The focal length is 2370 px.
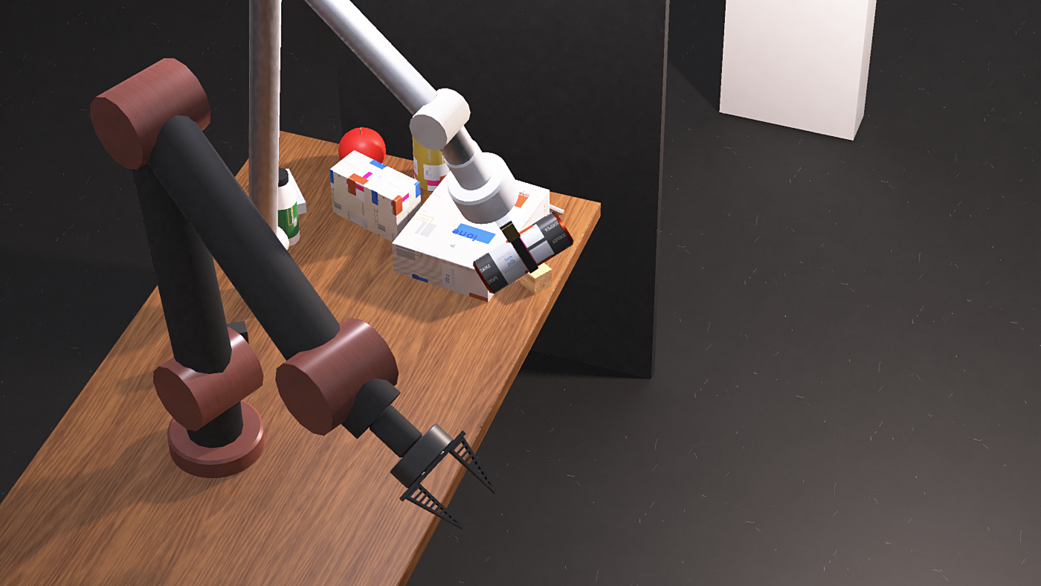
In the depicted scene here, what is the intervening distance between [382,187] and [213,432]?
54.2 cm

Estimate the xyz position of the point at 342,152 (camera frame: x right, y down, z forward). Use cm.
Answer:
(-28.0, -22.1, 372.4)

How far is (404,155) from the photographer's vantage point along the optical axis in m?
4.183

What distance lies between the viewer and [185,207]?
2.912 meters

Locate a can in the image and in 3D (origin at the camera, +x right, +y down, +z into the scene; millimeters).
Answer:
(509,262), at (-15, -41, 3187)

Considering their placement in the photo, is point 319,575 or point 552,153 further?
point 552,153

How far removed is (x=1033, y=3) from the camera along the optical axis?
5199 mm

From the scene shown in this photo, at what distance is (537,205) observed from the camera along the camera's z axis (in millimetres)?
3605

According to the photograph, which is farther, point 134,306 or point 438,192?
point 134,306

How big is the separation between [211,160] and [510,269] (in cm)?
47.5

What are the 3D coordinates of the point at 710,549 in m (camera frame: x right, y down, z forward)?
(0.323, 0.435, 4.019)

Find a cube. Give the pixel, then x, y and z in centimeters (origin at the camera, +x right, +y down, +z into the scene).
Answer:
(537, 279), at (2.6, -2.0, 352.5)

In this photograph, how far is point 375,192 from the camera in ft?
11.777

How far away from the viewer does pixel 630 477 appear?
414.6 centimetres

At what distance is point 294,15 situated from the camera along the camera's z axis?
519.0 cm

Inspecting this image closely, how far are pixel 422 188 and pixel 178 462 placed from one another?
681 millimetres

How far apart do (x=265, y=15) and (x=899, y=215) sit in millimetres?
1880

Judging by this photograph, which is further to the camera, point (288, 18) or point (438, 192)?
point (288, 18)

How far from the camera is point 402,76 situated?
9.781ft
